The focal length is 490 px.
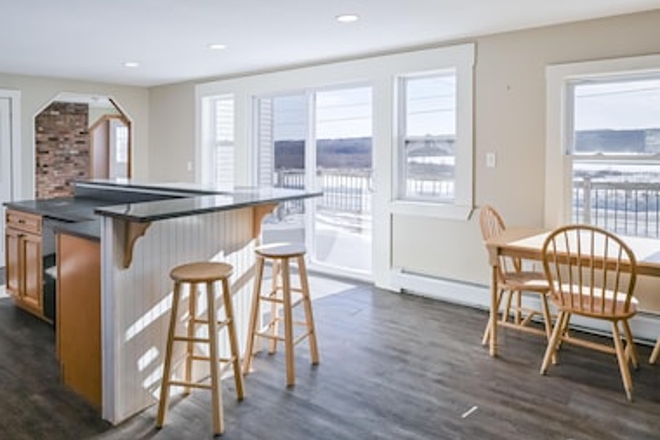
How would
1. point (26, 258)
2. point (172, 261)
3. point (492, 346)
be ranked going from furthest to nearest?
point (26, 258) → point (492, 346) → point (172, 261)

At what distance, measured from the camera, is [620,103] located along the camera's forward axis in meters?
3.57

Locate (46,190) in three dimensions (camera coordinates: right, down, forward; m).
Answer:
(-4.74, -0.52, 8.00)

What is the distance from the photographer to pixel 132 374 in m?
2.60

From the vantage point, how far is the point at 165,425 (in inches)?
99.5

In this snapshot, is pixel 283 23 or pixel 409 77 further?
pixel 409 77

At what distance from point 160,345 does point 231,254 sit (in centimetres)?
68

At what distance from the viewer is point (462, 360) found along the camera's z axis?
330cm

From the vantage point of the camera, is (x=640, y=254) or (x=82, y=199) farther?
(x=82, y=199)

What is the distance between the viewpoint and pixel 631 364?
324 cm

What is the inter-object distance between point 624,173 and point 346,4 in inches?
91.9

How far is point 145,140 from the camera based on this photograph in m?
6.99

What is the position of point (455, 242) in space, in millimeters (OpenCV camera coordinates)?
(1091, 173, 4376)

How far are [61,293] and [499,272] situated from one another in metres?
2.77

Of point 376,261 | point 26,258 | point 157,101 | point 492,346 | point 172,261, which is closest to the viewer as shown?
point 172,261

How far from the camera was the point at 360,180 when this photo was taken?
200 inches

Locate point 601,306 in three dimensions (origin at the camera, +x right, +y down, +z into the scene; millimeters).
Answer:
(1536, 473, 2918)

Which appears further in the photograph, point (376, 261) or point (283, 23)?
point (376, 261)

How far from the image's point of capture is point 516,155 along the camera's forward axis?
3.94 meters

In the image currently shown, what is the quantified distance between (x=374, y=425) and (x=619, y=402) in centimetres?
135

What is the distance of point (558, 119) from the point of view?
371cm

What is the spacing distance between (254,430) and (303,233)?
319cm

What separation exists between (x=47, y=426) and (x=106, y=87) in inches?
203
